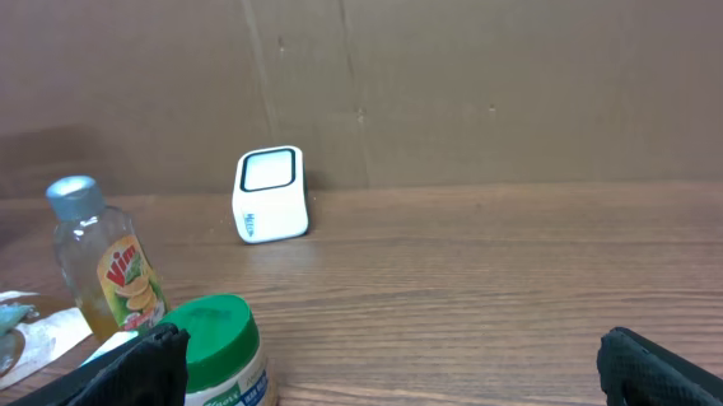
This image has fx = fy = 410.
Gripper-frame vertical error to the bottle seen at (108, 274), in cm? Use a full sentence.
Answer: In the end effector's frame, the vertical correction needed to align with the bottle seen at (108, 274) is 12cm down.
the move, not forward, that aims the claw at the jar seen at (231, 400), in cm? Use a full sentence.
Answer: The alignment correction needed for the jar seen at (231, 400) in the gripper's frame is 11cm left and 15cm down.
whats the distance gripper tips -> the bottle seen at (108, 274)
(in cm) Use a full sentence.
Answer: Measured at the fingertips, my distance to the bottle seen at (108, 274) is 33cm.
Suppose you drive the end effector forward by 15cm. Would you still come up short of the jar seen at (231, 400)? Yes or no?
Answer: No
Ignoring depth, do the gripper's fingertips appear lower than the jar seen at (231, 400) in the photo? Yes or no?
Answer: No.
